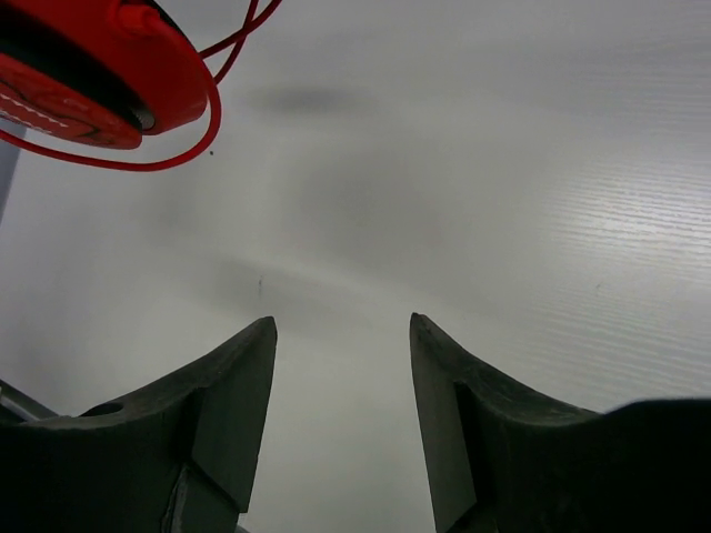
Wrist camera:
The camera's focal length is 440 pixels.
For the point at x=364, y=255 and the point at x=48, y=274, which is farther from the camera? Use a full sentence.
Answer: Depth comparison of the point at x=364, y=255 and the point at x=48, y=274: the farther is the point at x=48, y=274.
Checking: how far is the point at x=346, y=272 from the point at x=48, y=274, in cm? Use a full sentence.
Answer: Measured in 3D, the distance from the point at x=346, y=272 to the point at x=48, y=274 is 37.9 centimetres.
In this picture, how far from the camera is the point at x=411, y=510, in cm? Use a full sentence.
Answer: The point at x=411, y=510 sits 28.5 centimetres from the camera.
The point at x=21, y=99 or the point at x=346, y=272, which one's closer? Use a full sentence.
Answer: Comparing the point at x=346, y=272 with the point at x=21, y=99, the nearer to the camera is the point at x=21, y=99.
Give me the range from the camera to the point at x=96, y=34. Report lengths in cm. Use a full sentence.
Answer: The camera depth at the point at x=96, y=34 is 10.6 centimetres.
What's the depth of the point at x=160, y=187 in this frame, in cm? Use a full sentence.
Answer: From the look of it, the point at x=160, y=187 is 43.7 centimetres from the camera.
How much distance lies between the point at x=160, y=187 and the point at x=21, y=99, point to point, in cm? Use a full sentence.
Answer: distance from the point at x=160, y=187 to the point at x=21, y=99 is roughly 34.0 centimetres
